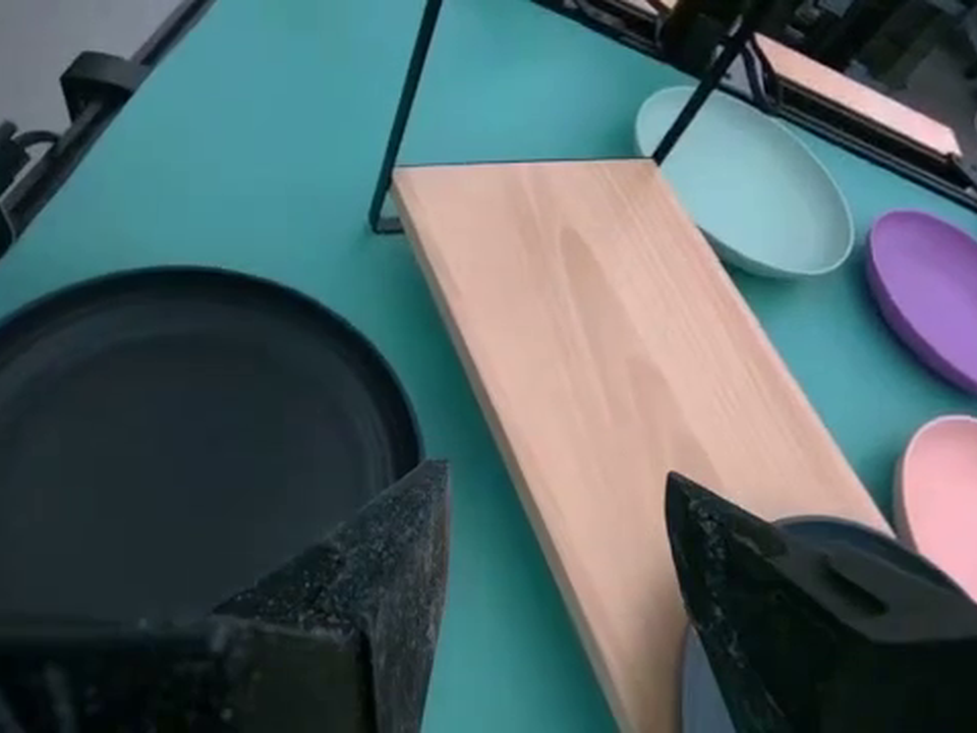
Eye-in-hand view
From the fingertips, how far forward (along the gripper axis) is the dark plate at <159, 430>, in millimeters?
Close to 162 millimeters.
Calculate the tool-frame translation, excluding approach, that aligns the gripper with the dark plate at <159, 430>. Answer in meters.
It's 0.154 meters to the left and 0.070 meters down.
